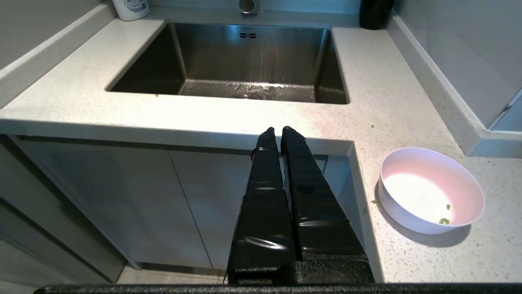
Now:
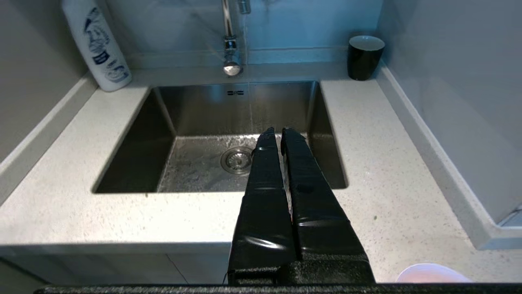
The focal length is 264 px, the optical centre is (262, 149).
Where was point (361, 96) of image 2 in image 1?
[370, 41]
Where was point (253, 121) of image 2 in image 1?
[262, 68]
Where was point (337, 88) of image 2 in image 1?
[348, 33]
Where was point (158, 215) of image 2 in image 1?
[166, 109]
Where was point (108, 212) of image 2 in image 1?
[120, 104]
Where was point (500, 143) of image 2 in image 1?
[498, 47]
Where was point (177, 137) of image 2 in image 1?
[187, 79]
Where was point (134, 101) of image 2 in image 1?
[150, 30]
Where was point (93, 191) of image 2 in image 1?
[106, 90]
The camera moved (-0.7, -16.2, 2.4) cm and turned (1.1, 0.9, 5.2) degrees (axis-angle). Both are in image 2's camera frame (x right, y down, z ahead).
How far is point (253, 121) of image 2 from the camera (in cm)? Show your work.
Same point in image 1: (262, 68)
Lens distortion: small
With the camera's turn undone = (262, 68) rotated by (-1.1, -0.9, -5.2) degrees = (251, 74)
Disparity in y = 74 - 121 = -47 px
Pixels from centre = 74 - 149 = -75 px
Depth = (focal length * move down - pixels from centre * move ahead) / disparity = (264 * (-16.2) - (-75) * 2.4) / (-47) = (-4276.8 - (-180)) / (-47) = -4096.8 / (-47) = 87.2 cm
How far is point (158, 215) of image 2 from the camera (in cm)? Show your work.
Same point in image 1: (166, 109)
Lens distortion: small
With the camera's turn undone = (166, 109) rotated by (-1.1, -0.9, -5.2) degrees = (158, 123)
Disparity in y = 123 - 215 = -92 px
Pixels from centre = 123 - 149 = -26 px
Depth = (focal length * move down - pixels from centre * move ahead) / disparity = (264 * (-16.2) - (-26) * 2.4) / (-92) = (-4276.8 - (-62.4)) / (-92) = -4214.4 / (-92) = 45.8 cm
